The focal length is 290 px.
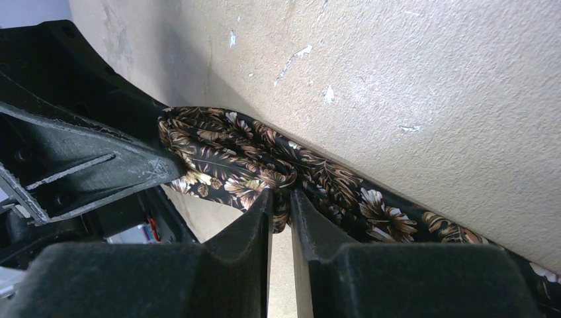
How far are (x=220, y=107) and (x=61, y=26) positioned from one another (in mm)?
113

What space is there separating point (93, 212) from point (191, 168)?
255 mm

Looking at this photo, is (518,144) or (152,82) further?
(152,82)

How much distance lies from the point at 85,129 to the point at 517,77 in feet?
0.571

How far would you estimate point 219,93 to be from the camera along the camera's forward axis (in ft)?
0.600

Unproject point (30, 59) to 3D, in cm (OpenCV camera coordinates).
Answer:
(-15.1, -6.2, 16.9)

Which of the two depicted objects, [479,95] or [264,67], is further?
[264,67]

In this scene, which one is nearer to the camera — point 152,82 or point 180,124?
point 180,124

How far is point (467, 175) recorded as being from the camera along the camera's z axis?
8.9 cm

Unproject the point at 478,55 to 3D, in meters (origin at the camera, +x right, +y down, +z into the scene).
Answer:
(0.053, -0.030, 0.078)

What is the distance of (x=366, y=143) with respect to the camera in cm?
11.3

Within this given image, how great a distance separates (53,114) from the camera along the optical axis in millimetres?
140

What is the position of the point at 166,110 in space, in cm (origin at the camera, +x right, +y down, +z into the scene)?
(-7.1, -3.2, 17.1)

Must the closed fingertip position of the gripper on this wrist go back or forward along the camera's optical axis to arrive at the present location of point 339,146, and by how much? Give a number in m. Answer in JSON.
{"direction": "back", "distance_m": 0.026}

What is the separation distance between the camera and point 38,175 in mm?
154

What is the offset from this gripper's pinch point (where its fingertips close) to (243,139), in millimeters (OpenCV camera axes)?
(-22, -29, 10)

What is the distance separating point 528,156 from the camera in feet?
0.251

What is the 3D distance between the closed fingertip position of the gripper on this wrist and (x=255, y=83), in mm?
60

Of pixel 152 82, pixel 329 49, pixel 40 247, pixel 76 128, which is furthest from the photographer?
pixel 40 247

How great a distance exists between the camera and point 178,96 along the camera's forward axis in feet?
0.757

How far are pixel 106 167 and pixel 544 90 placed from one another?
0.182 m

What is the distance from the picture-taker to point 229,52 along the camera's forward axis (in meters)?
0.161

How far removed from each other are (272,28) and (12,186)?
0.155 meters

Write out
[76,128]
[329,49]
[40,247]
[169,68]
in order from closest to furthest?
1. [329,49]
2. [76,128]
3. [169,68]
4. [40,247]

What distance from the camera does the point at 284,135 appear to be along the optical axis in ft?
0.486

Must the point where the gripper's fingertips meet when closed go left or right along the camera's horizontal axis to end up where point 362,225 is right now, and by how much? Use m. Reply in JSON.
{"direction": "right", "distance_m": 0.033}

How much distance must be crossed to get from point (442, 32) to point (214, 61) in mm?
131
